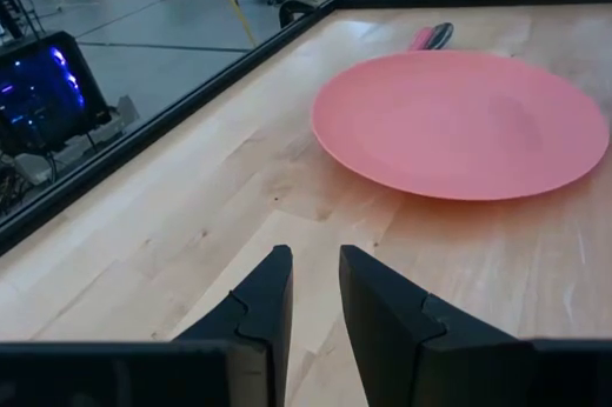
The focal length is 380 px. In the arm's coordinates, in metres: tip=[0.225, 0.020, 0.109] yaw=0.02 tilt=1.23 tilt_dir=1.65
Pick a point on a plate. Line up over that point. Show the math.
Plate: pixel (463, 124)
Where the gripper would land: below the image
Error right in the image ≈ 0.150 m
Error up in the image ≈ 0.264 m
Image right, in the arm's axes = (cos(yaw), sin(yaw)) = (cos(0.02), sin(0.02)) = (1.000, 0.020)
Image up, in the arm's axes = (-sin(yaw), cos(yaw)) = (-0.020, 1.000)
Move = error right × image right + error up × image up = 0.150 × (1.000, 0.020) + 0.264 × (-0.020, 1.000) = (0.145, 0.267) m
Target = tip + move = (0.225, 0.020) + (0.145, 0.267) = (0.370, 0.287) m
Distance to move = √(0.145² + 0.267²) = 0.304 m
Lined up already (within 0.02 m)? 0.304 ≥ 0.02, so no
